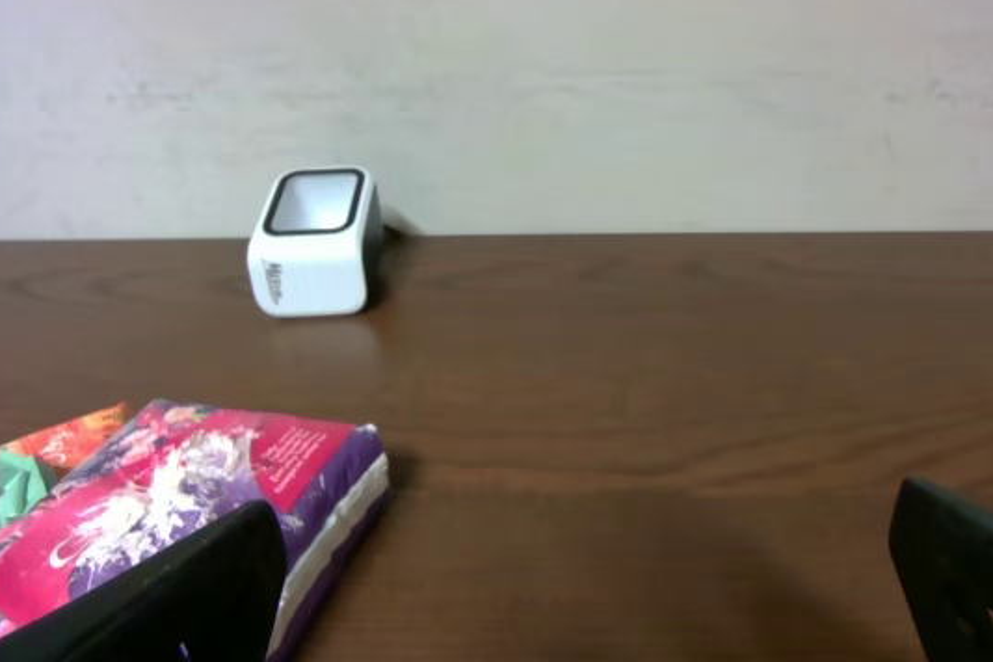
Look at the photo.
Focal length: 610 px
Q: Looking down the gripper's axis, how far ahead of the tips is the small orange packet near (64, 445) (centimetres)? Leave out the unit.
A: 18.3
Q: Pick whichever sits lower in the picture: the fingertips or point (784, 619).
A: point (784, 619)
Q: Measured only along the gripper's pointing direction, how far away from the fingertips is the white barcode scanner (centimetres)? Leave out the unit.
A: 38.0
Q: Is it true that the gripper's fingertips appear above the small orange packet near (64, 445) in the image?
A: no
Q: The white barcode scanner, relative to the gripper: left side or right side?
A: left
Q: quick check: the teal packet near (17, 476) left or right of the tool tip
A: left
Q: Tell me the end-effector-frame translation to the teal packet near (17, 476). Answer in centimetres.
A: left 24.4, down 9.8, forward 13.7
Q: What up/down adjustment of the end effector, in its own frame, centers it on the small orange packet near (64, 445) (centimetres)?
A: down 11.5
